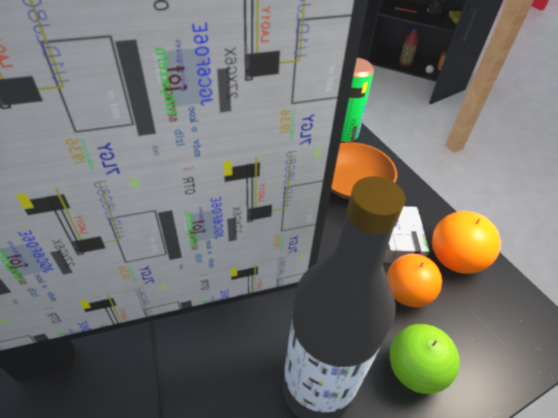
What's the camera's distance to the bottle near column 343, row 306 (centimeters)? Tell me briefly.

Roughly 28.7 cm from the viewpoint.

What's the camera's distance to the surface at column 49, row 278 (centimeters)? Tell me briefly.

Roughly 32.4 cm from the viewpoint.

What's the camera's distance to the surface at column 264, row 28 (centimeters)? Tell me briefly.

Roughly 22.8 cm from the viewpoint.

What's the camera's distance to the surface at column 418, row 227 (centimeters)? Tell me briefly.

Roughly 58.3 cm from the viewpoint.

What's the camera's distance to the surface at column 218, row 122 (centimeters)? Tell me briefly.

Roughly 26.4 cm from the viewpoint.

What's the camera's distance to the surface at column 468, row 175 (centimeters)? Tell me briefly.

Roughly 185.4 cm from the viewpoint.

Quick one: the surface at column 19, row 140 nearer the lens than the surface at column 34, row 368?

yes

